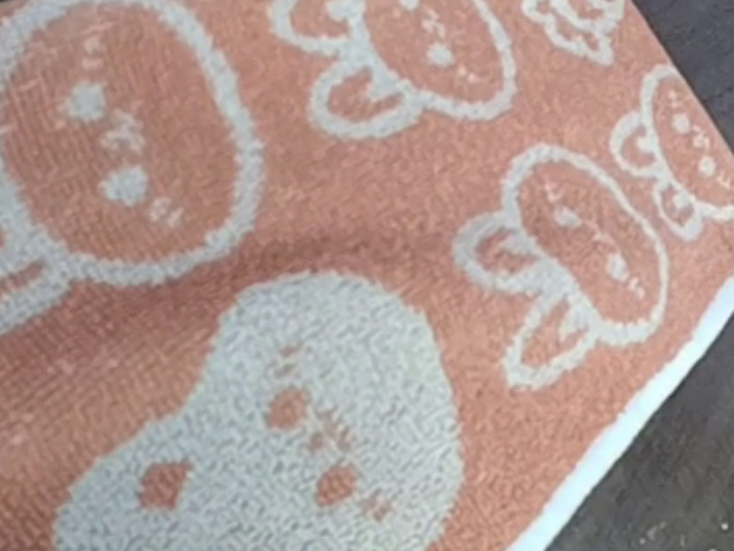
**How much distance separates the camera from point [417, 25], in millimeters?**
146 mm

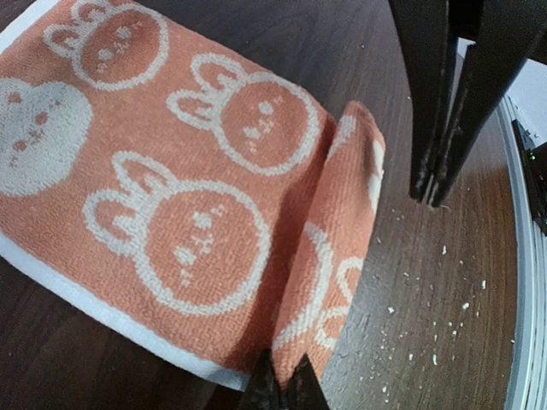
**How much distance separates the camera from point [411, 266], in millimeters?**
146 mm

